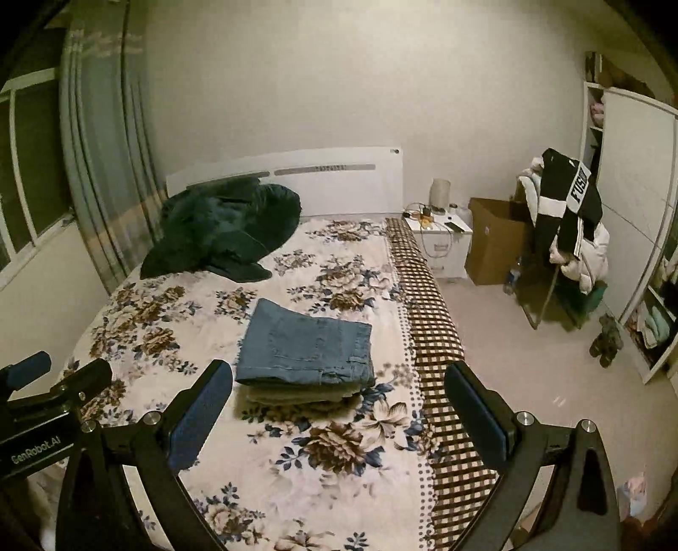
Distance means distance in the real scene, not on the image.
For the log: distance between the spot at x=226, y=195 and the spot at x=210, y=84?
3.5 feet
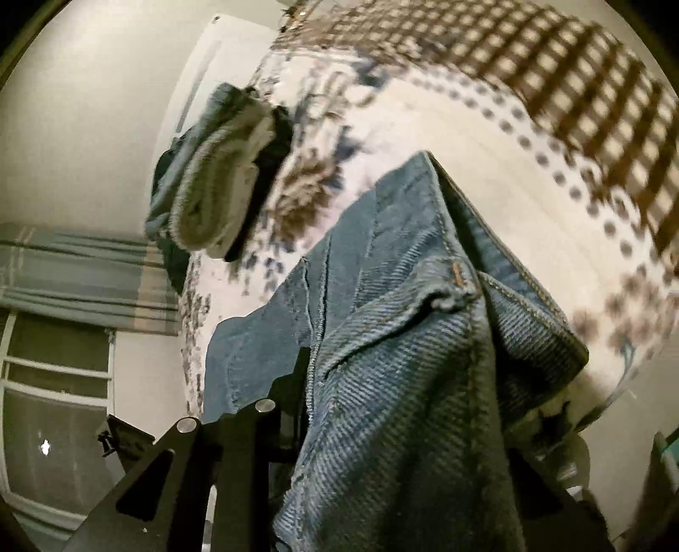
For the log: distance between the spot at x=217, y=163 and the spot at x=226, y=309?
1.2 feet
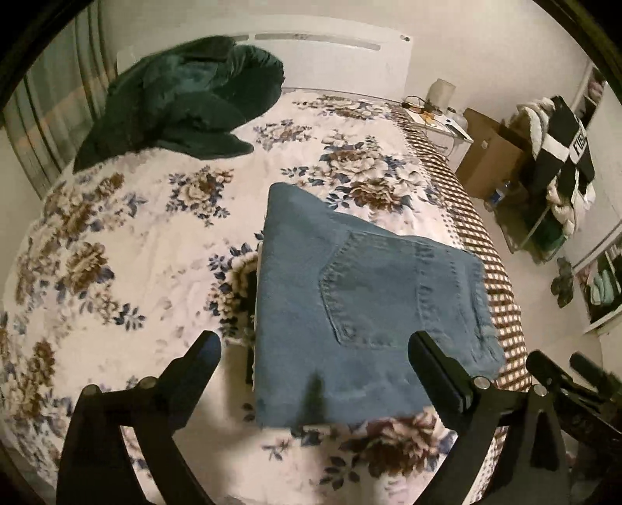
For the log: distance between the spot at x=345, y=96 and the spot at x=349, y=150?
2.6 feet
